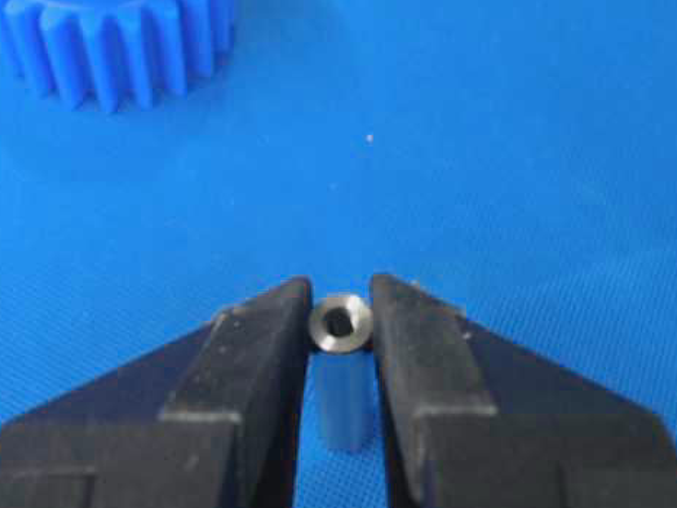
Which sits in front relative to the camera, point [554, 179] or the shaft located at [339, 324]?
The shaft located at [339, 324] is the nearer one.

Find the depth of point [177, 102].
Approximately 24.4 cm.

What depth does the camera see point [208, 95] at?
Looks like 24.5 cm.

